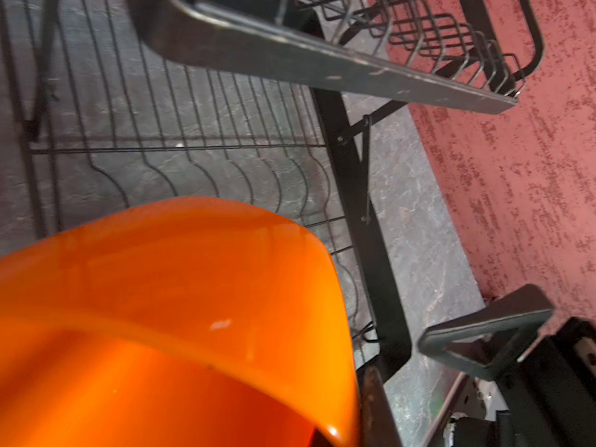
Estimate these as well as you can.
Q: If you measured straight from point (510, 143) to point (249, 210) with a ruler, what would you get?
A: 60.6 cm.
Q: What's the depth to point (510, 143)?
A: 54.0 cm.
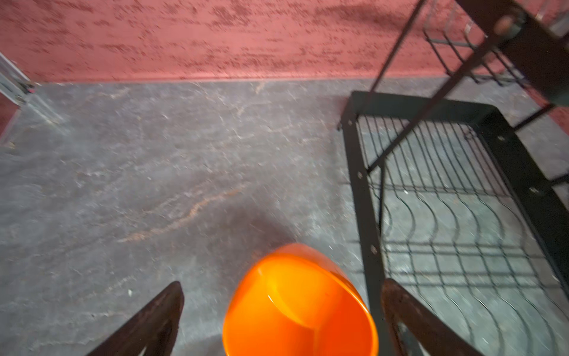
Q: If you measured straight from point (77, 51) to point (137, 313) with a ruler, what would you get?
A: 52.5 cm.
Q: What's the depth to point (184, 85)?
A: 42.0 cm.
